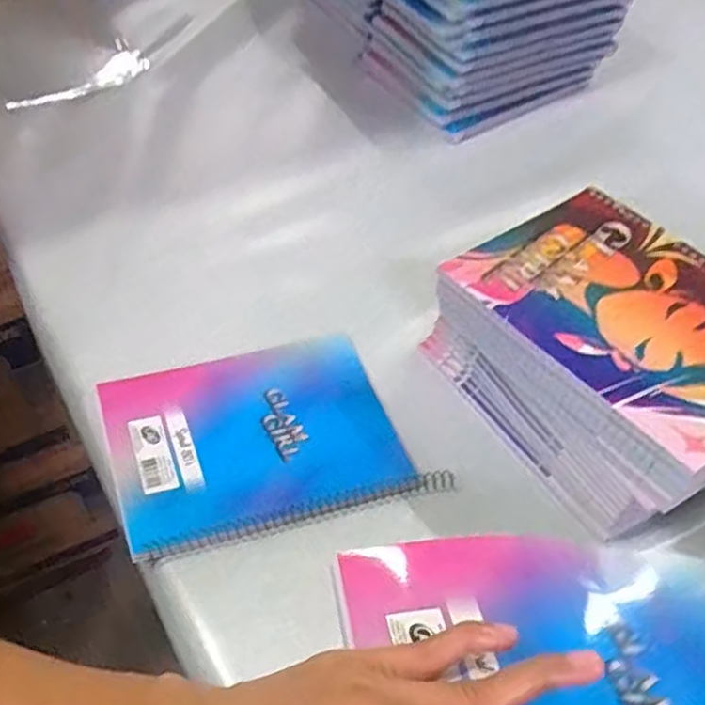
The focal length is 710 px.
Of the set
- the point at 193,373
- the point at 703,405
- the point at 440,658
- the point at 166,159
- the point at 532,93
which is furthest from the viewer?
the point at 532,93

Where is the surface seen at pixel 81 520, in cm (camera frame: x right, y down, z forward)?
(-43.9, 27.0, 108.1)

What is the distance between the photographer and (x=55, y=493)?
992 millimetres

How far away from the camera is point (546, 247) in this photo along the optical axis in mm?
510

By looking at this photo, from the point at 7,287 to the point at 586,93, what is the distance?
647 millimetres

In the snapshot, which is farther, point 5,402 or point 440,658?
point 5,402

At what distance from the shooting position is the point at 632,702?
294 mm

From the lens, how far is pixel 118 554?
1252 mm

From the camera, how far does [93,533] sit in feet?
3.735

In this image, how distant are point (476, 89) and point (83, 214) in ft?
1.355

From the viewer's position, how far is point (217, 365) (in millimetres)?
539

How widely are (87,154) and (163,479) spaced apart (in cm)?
40.2

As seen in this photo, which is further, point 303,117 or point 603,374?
point 303,117

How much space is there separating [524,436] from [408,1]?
53.6 centimetres

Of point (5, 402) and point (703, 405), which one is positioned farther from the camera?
point (5, 402)

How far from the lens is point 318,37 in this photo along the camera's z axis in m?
0.864

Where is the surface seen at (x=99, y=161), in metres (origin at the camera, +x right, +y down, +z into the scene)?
(-0.257, -0.191, 0.721)

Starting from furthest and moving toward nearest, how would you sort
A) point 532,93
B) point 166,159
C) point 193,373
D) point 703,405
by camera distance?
1. point 532,93
2. point 166,159
3. point 193,373
4. point 703,405

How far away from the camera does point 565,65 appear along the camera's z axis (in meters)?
0.819

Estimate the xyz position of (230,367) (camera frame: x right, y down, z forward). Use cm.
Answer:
(-9.3, 1.2, 53.4)

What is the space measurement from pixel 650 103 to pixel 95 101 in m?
0.597

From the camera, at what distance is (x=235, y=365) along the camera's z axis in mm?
536

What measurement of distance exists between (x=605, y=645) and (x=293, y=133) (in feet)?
2.018
